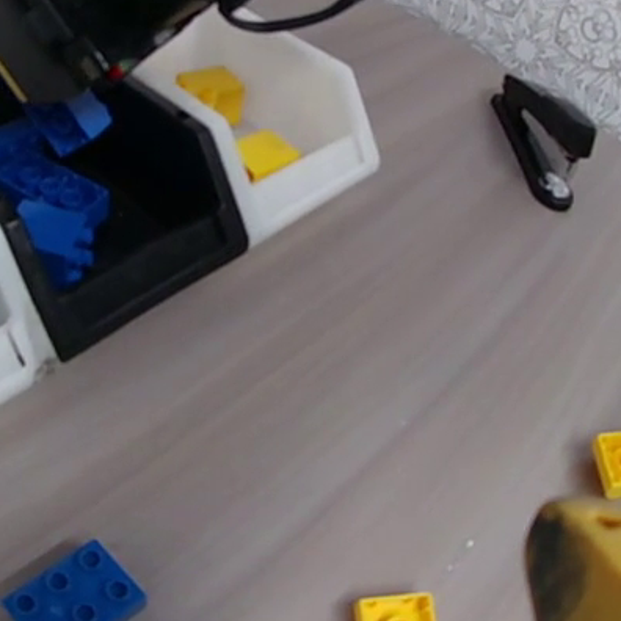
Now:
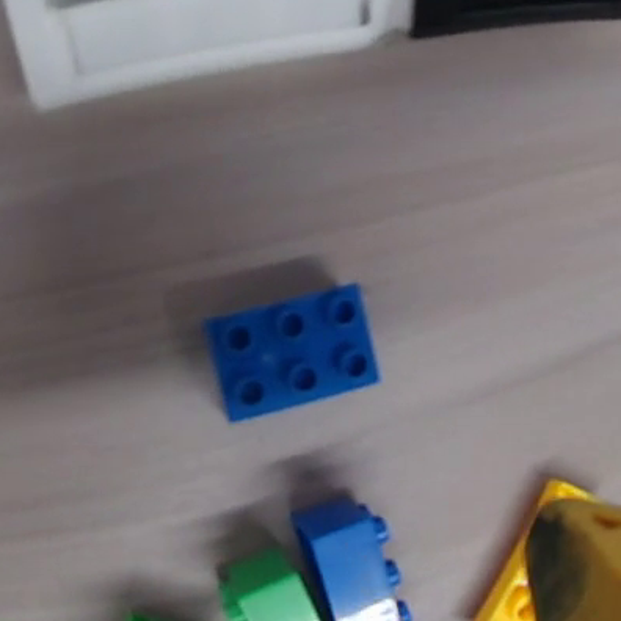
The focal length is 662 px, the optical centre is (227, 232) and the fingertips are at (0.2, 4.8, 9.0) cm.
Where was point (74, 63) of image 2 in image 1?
out of view
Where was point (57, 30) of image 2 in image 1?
out of view
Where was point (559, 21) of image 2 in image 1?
[171, 294]
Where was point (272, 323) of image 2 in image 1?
[44, 585]
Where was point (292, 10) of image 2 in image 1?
out of view
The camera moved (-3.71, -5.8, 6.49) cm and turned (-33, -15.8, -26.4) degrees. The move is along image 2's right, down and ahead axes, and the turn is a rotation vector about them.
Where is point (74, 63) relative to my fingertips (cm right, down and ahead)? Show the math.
In image 1: out of view, so can't triangulate
Depth by eye: about 18.0 cm
Right of the camera: about -4.4 cm
Down from the camera: about -4.8 cm
From the fingertips = (right, down, depth) - fingertips = (-4.4, -4.8, 18.0) - (0.2, 4.8, 9.0) = (-4.6, -9.6, 9.0) cm
If I closed now, would that point be between the fingertips? no
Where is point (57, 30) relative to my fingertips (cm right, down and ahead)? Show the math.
In image 1: out of view, so can't triangulate
Depth by eye: about 17.1 cm
Right of the camera: about -4.7 cm
Down from the camera: about -5.6 cm
From the fingertips = (right, down, depth) - fingertips = (-4.7, -5.6, 17.1) - (0.2, 4.8, 9.0) = (-4.9, -10.4, 8.1) cm
If I closed now, would that point be between the fingertips? no
